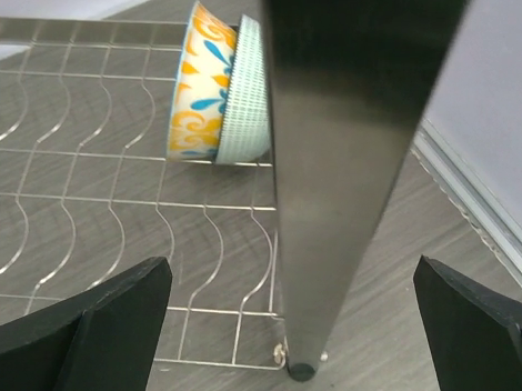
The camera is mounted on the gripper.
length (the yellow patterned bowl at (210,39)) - 10 cm
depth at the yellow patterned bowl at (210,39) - 29 cm
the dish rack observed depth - 40 cm
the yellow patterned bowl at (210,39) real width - 3 cm
